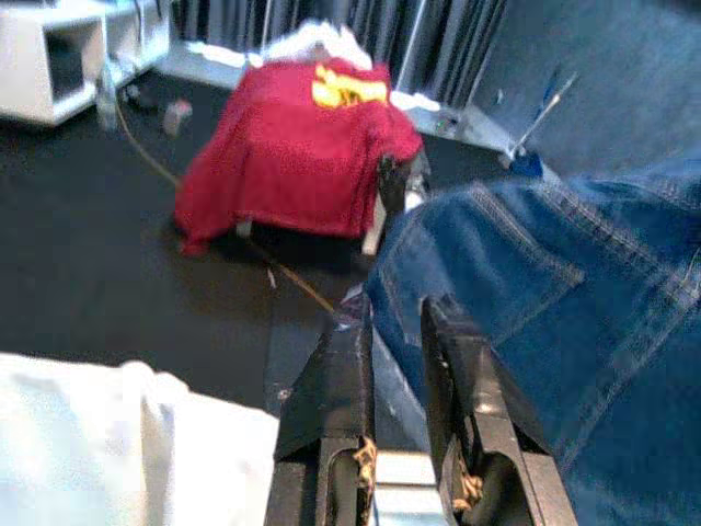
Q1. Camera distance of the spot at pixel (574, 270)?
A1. About 12.7 inches.

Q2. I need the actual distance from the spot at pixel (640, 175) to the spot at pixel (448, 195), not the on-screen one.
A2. About 5.2 inches.

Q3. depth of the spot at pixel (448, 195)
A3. About 13.7 inches.

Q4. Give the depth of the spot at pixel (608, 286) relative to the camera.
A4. About 12.3 inches.

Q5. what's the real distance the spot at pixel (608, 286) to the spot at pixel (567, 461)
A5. About 5.5 inches.

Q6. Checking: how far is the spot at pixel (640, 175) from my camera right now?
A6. About 11.9 inches.

